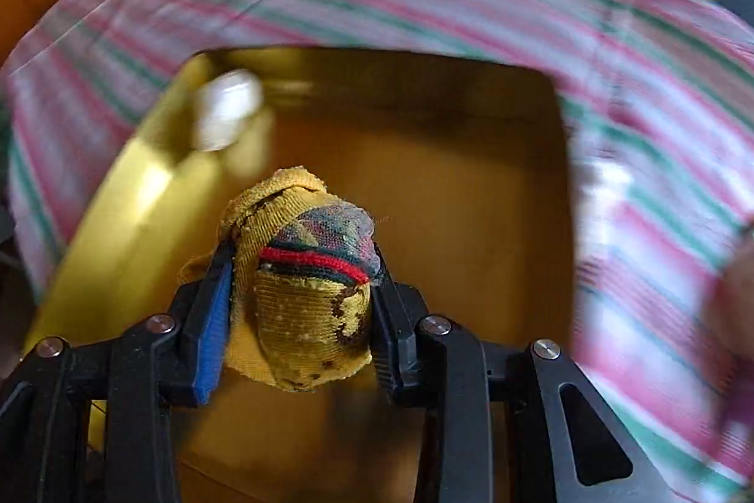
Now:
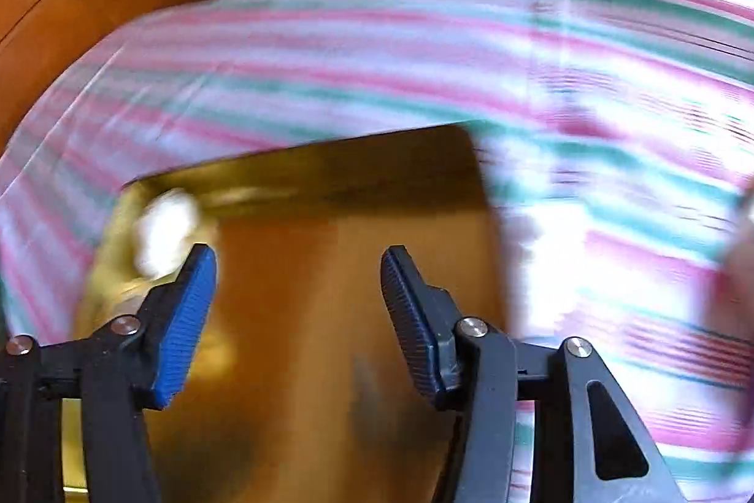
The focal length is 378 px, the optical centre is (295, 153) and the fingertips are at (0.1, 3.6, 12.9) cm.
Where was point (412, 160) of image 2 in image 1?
[481, 95]
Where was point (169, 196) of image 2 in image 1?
[234, 74]
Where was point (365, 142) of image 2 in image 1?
[445, 63]
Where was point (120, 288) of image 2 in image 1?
[164, 161]
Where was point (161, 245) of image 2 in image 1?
[221, 120]
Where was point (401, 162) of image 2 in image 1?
[471, 95]
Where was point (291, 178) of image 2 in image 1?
[359, 84]
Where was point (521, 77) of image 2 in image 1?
[582, 64]
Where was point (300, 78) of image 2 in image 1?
[376, 6]
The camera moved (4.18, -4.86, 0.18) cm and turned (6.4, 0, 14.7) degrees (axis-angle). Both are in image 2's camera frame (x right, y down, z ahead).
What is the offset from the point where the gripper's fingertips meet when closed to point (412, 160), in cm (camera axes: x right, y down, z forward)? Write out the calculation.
In image 1: (481, 95)
Lens distortion: too large to triangulate
Estimated depth: about 23.0 cm
Right of the camera: about 7.4 cm
Down from the camera: about 0.5 cm
From the fingertips = (right, down, depth) - fingertips = (7.4, 0.5, 23.0) - (0.1, 3.6, 12.9) = (7.3, -3.1, 10.1) cm
Would the fingertips close on that exact spot? no
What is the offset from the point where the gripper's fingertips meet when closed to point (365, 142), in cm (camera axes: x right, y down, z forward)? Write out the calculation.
In image 1: (445, 63)
Lens distortion: too large to triangulate
Estimated depth: about 22.8 cm
Right of the camera = (x - centre x) * depth / focal length = (365 - 295) * 22.8 / 378 = 4.2 cm
Down from the camera = (y - centre y) * depth / focal length = (142 - 153) * 22.8 / 378 = -0.7 cm
From the fingertips = (right, down, depth) - fingertips = (4.2, -0.7, 22.8) - (0.1, 3.6, 12.9) = (4.1, -4.3, 9.9) cm
Would the fingertips close on that exact spot? no
